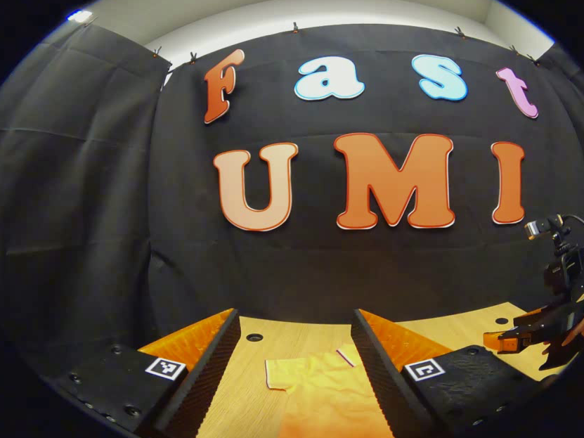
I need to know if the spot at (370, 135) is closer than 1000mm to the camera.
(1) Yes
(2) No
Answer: 1
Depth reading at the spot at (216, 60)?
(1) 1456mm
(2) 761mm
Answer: 2
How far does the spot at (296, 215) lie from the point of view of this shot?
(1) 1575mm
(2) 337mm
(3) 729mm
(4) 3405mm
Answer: 3
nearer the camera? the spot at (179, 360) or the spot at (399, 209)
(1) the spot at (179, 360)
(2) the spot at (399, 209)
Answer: 1
